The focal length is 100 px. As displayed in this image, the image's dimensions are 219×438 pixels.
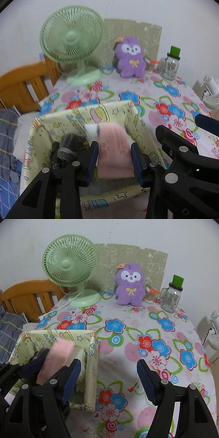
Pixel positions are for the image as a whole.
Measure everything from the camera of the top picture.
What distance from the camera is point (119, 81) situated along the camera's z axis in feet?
1.443

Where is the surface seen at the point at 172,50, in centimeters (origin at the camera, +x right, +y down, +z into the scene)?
(30.1, -29.6, 37.8)

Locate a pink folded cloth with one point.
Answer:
(114,143)

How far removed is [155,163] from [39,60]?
2.237ft

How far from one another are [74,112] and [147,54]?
55.0 cm

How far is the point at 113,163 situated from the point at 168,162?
172mm

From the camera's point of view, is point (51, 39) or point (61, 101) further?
point (61, 101)

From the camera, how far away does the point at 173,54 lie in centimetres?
38.6

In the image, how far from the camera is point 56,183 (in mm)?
59

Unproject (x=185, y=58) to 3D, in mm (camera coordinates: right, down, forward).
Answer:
(512, -366, 509)

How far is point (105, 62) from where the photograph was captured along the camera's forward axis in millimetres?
548

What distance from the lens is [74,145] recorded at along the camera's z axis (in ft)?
0.514

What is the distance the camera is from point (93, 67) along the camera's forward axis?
1.677 feet

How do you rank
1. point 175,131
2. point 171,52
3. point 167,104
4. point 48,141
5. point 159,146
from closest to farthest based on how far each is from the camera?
point 48,141 → point 159,146 → point 175,131 → point 167,104 → point 171,52

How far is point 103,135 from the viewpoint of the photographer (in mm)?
138

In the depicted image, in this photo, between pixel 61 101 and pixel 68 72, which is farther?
pixel 68 72

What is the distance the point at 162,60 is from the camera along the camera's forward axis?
1.505 ft

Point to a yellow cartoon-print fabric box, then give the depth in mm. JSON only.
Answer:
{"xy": [105, 107], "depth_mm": 190}

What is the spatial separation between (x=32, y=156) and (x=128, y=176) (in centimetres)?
14.8
